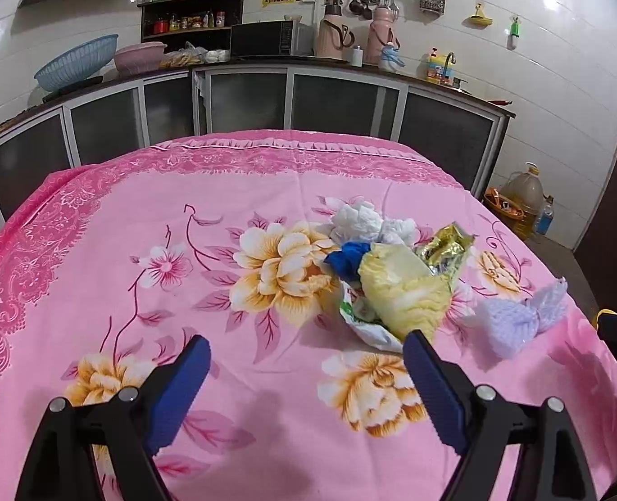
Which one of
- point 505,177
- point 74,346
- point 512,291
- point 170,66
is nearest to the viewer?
point 74,346

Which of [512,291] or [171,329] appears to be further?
[512,291]

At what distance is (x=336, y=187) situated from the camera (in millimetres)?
414

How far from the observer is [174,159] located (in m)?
0.45

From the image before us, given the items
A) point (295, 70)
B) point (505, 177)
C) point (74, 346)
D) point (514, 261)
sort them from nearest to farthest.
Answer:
point (74, 346)
point (514, 261)
point (295, 70)
point (505, 177)

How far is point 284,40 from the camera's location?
1.29 m

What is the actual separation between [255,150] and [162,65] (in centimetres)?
159.3

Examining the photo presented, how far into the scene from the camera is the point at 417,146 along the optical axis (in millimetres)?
1217

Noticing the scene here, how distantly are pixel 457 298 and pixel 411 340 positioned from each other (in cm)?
18.8

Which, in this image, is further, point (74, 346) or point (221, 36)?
point (221, 36)

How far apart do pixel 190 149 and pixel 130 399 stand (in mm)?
531

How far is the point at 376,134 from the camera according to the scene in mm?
1254

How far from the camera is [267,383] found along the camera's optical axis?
171 millimetres

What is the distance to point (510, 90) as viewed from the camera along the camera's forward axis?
118.4 centimetres

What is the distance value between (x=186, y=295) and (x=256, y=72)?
1.47m

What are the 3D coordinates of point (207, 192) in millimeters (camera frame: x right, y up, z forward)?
(-142, 82, 366)

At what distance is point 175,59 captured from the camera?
137.4 cm

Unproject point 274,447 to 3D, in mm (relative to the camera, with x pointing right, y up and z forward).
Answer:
(-20, -119, 136)

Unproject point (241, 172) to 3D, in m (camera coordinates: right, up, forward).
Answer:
(-0.108, 0.126, 0.426)

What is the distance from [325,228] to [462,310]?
0.17 meters

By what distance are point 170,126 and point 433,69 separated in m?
1.66

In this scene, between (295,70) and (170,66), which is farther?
(170,66)

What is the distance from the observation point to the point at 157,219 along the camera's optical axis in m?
0.31
